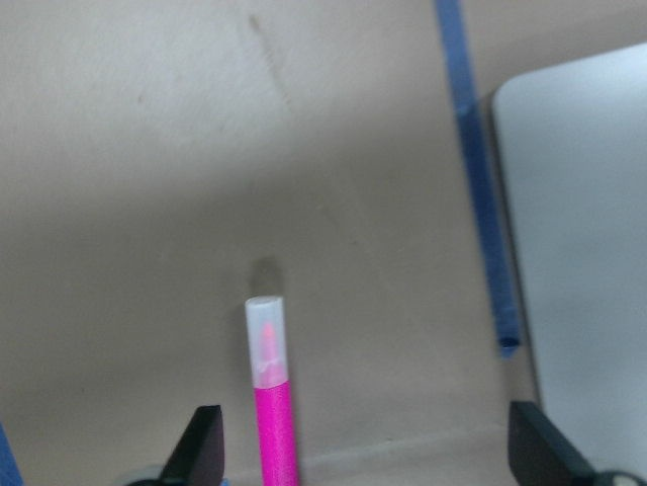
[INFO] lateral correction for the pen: Left.
